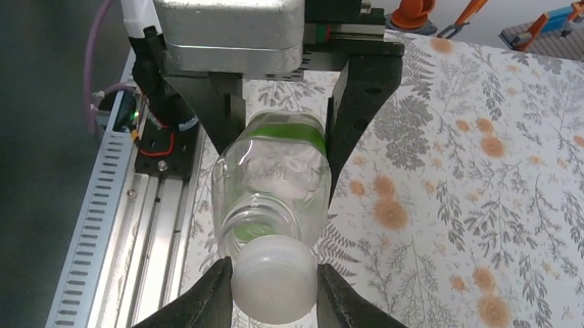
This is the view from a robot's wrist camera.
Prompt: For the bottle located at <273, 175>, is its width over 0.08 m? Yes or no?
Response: no

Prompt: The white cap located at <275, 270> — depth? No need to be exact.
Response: 0.14 m

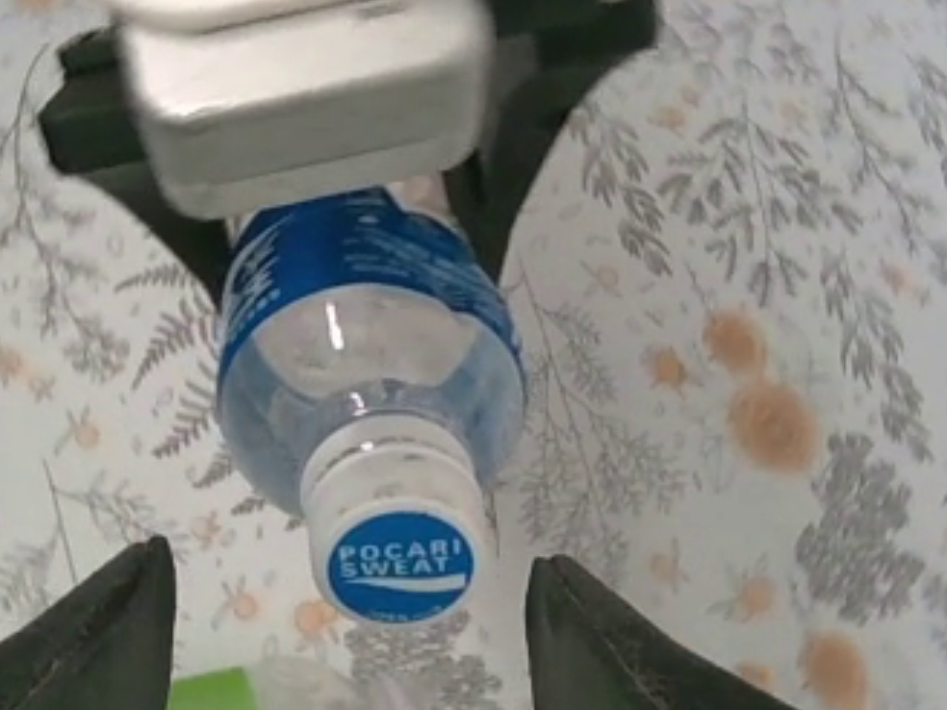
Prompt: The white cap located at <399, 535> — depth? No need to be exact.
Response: 0.18 m

